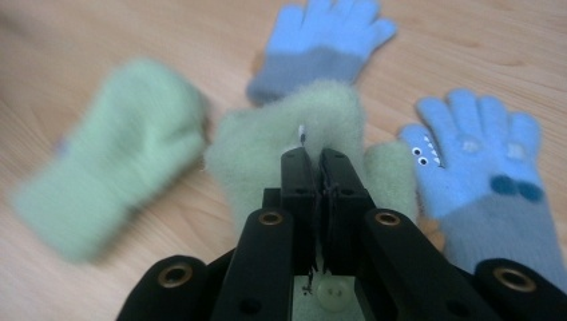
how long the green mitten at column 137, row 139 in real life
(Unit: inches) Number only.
4.2
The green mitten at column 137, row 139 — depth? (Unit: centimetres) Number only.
15.6
